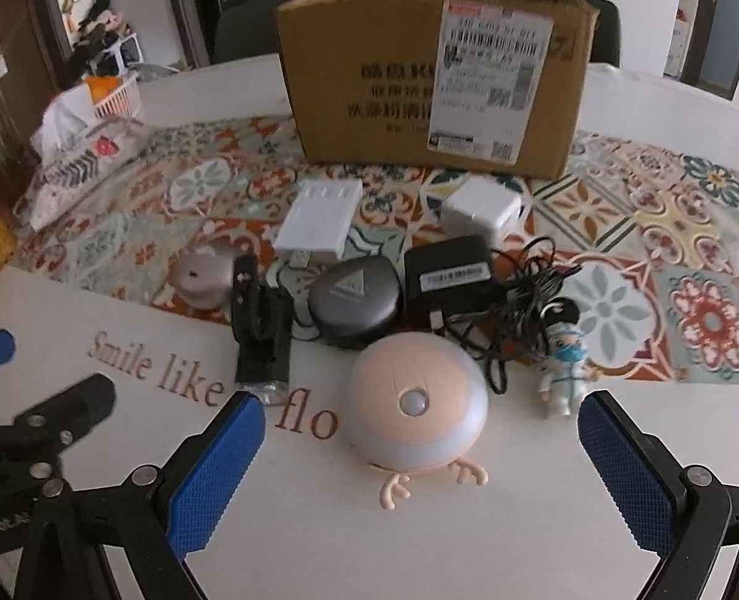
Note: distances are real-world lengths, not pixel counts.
point-to-point distance the spot at pixel <314, 407>–the spot at pixel <650, 164> = 38.2 centimetres
the spot at pixel <513, 153> vs the spot at pixel <499, 91> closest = the spot at pixel <499, 91>
straight-line distance the spot at pixel <513, 153> to the spot at pixel <227, 434> = 27.6 centimetres
lens-to-spot at pixel <314, 407> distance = 20.2 centimetres
the spot at pixel <474, 580> depth value = 13.7 centimetres
depth at the spot at pixel <650, 164> = 29.4 centimetres
depth of the spot at pixel <227, 434> = 9.2 centimetres
depth of the spot at pixel <606, 460> = 8.2 centimetres
